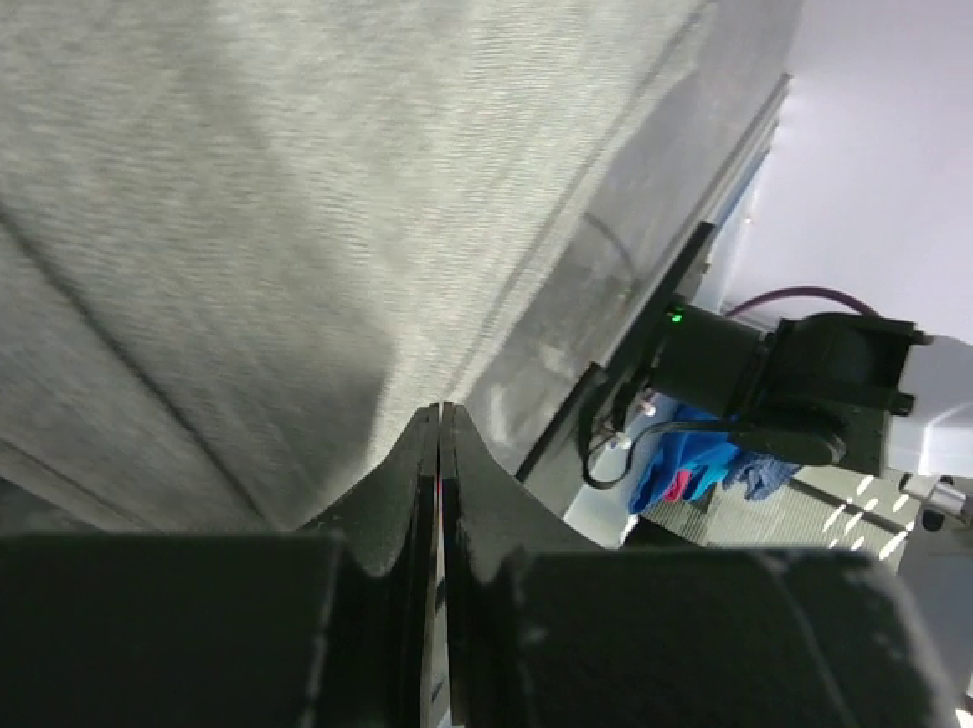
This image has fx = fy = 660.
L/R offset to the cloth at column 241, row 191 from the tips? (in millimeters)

30 mm to the left

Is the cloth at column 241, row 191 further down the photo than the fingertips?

No

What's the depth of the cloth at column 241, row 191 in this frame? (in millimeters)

Roughly 101 mm

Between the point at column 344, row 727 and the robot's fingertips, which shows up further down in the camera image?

The point at column 344, row 727

